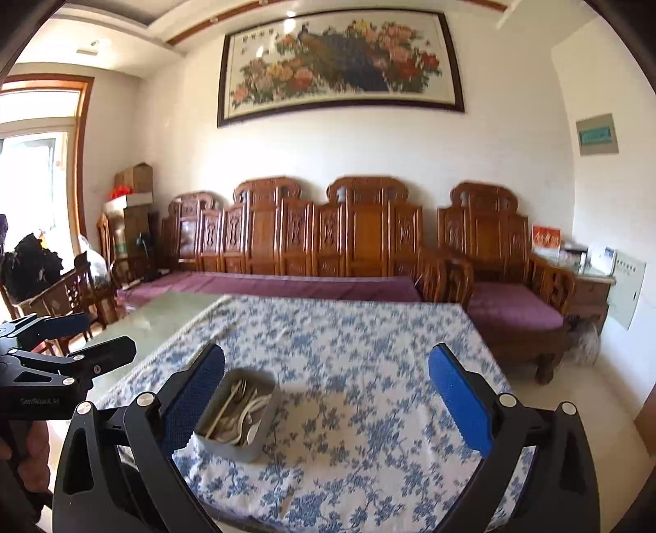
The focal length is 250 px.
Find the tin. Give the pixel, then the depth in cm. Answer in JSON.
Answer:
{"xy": [238, 414], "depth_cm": 43.1}

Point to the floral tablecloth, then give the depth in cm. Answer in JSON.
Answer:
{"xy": [349, 353], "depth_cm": 66.5}

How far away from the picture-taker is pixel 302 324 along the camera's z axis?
82.7 cm

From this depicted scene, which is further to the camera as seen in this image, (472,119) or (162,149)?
(162,149)

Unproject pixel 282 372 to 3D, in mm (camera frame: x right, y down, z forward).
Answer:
(-109, 238, 587)

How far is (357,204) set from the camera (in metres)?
1.570

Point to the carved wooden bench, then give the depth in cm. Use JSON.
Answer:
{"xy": [328, 238], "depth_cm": 162.4}

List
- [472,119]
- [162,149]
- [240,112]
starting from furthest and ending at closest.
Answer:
[162,149]
[240,112]
[472,119]

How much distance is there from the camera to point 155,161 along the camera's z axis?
181.5 cm

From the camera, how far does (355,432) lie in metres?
0.410

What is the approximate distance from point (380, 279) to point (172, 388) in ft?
4.975

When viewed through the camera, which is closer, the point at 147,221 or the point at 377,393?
the point at 377,393

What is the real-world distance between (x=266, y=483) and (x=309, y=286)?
119.5 cm

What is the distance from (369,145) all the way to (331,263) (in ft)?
2.719

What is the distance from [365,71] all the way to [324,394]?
186.6 cm

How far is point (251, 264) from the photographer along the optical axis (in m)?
1.746

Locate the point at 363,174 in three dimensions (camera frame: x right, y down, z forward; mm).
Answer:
(240, -670, 1558)

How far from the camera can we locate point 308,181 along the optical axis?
164.0 cm

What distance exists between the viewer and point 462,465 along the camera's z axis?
296 millimetres

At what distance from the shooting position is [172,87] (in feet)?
5.089
